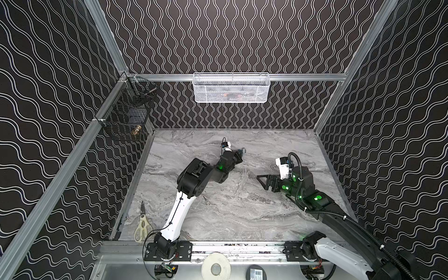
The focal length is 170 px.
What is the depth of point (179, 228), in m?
0.671
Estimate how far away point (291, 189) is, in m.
0.669
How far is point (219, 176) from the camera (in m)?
0.809
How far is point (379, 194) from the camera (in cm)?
74.5
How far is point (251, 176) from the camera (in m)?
0.998
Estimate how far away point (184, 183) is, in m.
0.628
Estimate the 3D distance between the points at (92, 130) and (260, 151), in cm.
87.1
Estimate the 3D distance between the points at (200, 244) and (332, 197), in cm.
71.0
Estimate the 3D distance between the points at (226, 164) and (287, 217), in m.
0.397
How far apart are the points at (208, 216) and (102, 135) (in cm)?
61.4
